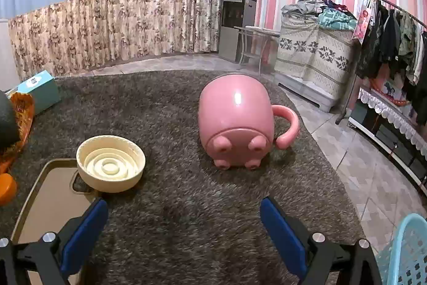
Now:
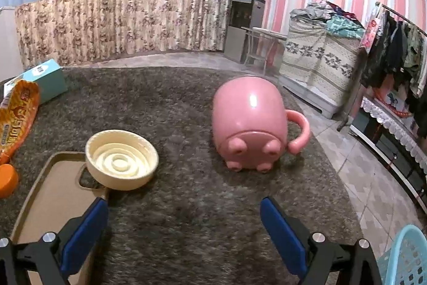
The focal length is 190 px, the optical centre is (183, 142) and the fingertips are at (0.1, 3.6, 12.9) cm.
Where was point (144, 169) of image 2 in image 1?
[133, 171]
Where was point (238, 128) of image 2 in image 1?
[222, 126]
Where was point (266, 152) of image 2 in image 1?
[251, 149]
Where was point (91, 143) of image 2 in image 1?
[82, 149]
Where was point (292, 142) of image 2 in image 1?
[280, 137]
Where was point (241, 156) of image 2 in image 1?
[226, 154]
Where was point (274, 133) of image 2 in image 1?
[259, 129]
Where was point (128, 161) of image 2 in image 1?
[118, 164]
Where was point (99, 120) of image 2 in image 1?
[92, 127]
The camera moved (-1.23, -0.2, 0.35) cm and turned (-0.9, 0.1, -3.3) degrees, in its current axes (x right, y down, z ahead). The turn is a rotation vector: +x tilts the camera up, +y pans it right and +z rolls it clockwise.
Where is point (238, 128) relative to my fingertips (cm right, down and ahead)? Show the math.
Match in image 1: (222, 126)
Lens distortion: too large to triangulate
Depth by eye ≈ 14.6 cm
Right of the camera ≈ 4.4 cm
Down from the camera ≈ -1.1 cm
From the fingertips = (right, down, depth) - fingertips = (4.4, -1.1, 14.6) - (0.1, 3.6, 12.9) = (4.3, -4.7, 1.7) cm
Between the fingers? no
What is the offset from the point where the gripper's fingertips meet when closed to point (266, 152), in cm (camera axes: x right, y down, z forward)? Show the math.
Match in image 1: (251, 149)
Lens distortion: too large to triangulate
Depth by eye ≈ 14.4 cm
Right of the camera ≈ 6.8 cm
Down from the camera ≈ 0.8 cm
From the fingertips = (right, down, depth) - fingertips = (6.8, 0.8, 14.4) - (0.1, 3.6, 12.9) = (6.7, -2.8, 1.5) cm
Between the fingers? no
